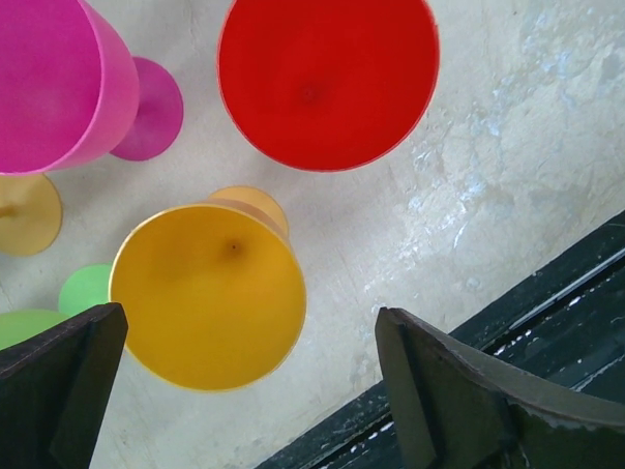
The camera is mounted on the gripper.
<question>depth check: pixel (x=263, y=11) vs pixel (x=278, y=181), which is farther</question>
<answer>Pixel (x=278, y=181).</answer>
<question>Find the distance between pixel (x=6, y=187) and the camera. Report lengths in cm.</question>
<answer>32.2 centimetres.</answer>
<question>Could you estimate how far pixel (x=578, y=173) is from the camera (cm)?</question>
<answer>35.5 centimetres.</answer>
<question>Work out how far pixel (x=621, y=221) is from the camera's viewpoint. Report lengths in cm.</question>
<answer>36.4 centimetres.</answer>
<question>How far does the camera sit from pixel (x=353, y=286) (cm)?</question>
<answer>35.9 centimetres.</answer>
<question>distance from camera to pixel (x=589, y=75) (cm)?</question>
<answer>34.2 centimetres.</answer>
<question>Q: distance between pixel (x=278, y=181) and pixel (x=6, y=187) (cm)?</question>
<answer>21.0 centimetres.</answer>
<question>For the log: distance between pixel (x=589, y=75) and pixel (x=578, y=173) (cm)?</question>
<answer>7.1 centimetres.</answer>
